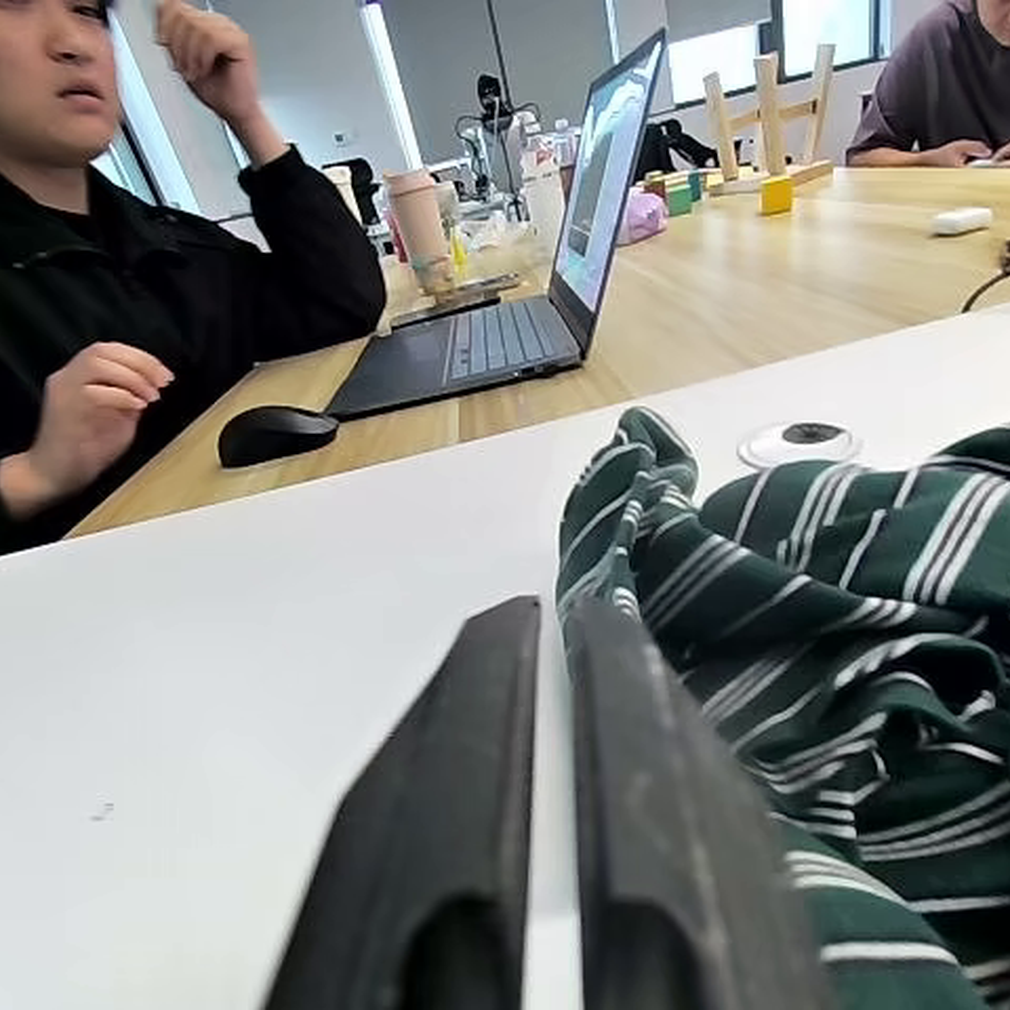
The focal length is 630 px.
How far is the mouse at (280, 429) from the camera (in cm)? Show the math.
True size ≈ 8.8 cm
Edge pixels: (219, 444), (331, 418)
Size in pixels = √((331 − 219)² + (444 − 418)²) = 115 px
Depth = focal length × true size ÷ size in pixels = 630 × 8.8 ÷ 115 = 48.2 cm
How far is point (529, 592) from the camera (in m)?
0.251
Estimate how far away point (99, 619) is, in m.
0.306
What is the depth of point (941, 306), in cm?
43.6
